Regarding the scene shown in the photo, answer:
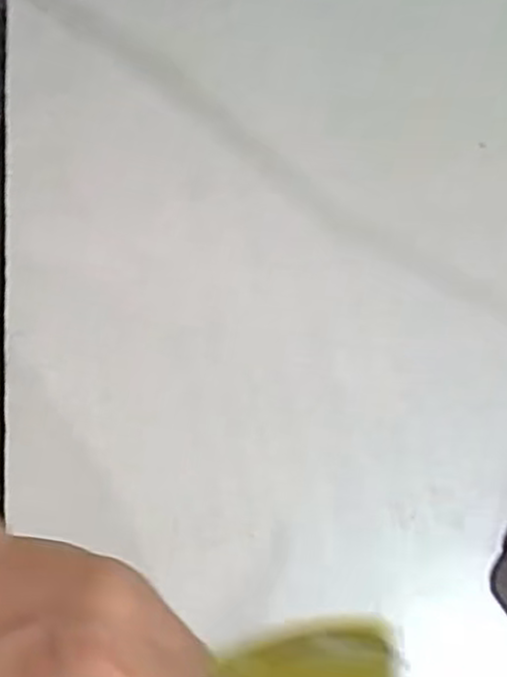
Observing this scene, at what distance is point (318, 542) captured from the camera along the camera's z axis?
271 millimetres

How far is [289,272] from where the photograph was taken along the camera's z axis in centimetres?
33.3

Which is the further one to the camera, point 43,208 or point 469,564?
point 43,208

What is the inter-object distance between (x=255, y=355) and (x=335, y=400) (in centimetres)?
3.8

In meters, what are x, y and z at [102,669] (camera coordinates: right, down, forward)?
(-0.038, 0.081, 0.173)

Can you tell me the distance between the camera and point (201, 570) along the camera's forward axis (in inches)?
10.25

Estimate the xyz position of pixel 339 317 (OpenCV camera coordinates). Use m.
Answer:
(0.036, -0.009, 0.326)

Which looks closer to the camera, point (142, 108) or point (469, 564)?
point (469, 564)

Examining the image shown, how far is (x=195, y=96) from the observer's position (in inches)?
15.18

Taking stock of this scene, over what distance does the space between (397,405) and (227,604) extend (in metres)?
0.11

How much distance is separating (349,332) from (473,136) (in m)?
0.13

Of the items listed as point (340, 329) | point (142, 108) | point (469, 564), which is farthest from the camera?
point (142, 108)

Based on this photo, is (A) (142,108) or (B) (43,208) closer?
(B) (43,208)

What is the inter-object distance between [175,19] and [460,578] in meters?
0.33

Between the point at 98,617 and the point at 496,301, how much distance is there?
229mm

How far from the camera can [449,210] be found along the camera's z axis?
1.160ft

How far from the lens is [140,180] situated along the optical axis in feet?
1.16

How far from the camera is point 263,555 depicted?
267 millimetres

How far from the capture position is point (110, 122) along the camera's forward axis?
0.38 metres

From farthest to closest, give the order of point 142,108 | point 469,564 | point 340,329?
point 142,108, point 340,329, point 469,564

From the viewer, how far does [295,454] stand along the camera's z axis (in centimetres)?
29.1

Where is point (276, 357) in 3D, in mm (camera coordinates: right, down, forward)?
(8, 8, 312)

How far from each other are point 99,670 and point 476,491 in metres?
0.17
